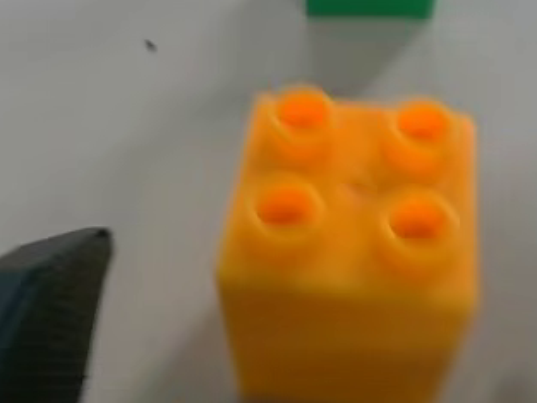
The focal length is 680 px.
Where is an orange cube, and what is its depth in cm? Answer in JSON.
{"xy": [347, 275], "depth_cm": 8.5}
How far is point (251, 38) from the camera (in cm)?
17.3
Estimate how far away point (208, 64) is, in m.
0.168
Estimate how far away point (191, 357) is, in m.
0.114
